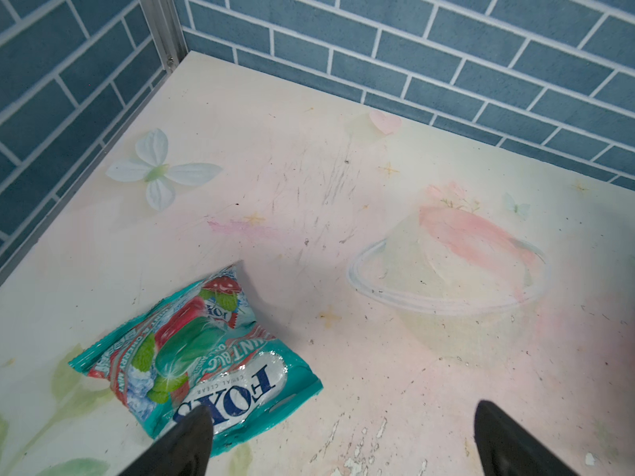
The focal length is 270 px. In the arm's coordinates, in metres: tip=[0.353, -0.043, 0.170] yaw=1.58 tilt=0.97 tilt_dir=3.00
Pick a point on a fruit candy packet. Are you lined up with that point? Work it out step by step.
Fruit candy packet: pixel (195, 354)
Going straight down, the gripper lands at: (301, 413)
Gap right in the picture ≈ -0.080 m
Gap up in the picture ≈ 0.035 m
Picture right, in the arm's axes = (cos(yaw), sin(yaw)) = (cos(1.58), sin(1.58)) = (-0.009, 1.000)
Picture up, in the arm's axes = (-sin(yaw), cos(yaw)) = (-1.000, -0.009)
Move = gap right × picture right + gap up × picture up = -0.080 × (-0.009, 1.000) + 0.035 × (-1.000, -0.009) = (-0.034, -0.080) m
Goal = tip + move = (0.353, -0.043) + (-0.034, -0.080) = (0.319, -0.123) m
Distance to move = √((-0.034)² + (-0.080)²) = 0.087 m
Lined up (within 0.02 m)? 0.087 ≥ 0.02, so no
